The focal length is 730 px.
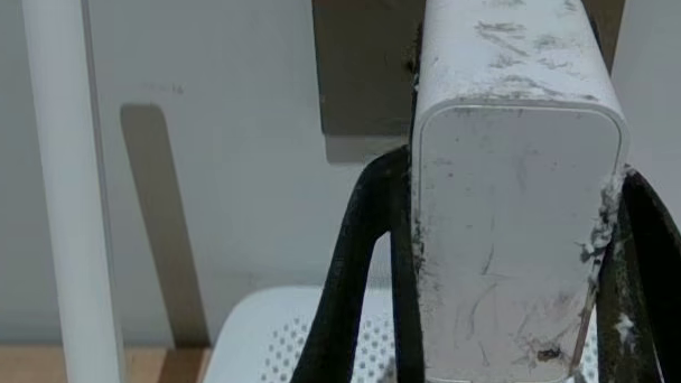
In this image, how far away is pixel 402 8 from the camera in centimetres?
20.6

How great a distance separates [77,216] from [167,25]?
0.235ft

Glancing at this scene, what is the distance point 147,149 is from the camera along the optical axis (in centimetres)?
25.4

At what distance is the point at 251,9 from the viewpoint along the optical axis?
222 millimetres

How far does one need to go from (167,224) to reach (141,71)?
0.195ft

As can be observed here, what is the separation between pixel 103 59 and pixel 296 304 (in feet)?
0.35

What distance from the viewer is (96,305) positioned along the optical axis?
0.20m

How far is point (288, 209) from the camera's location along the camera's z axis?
0.26 m

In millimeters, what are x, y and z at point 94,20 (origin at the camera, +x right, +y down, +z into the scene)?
(-75, -52, 235)

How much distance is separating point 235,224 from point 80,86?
0.322 feet

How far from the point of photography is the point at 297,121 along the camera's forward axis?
0.24 meters

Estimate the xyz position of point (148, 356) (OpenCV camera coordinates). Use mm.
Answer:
(-76, 66, 298)

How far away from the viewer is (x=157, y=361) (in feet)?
0.97

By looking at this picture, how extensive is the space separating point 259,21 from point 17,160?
0.338ft

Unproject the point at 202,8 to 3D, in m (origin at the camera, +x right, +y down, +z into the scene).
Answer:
(-0.041, -0.055, 0.225)

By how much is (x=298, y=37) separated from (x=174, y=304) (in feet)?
0.41

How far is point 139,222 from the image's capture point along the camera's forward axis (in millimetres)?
272

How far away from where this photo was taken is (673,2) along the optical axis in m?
0.21
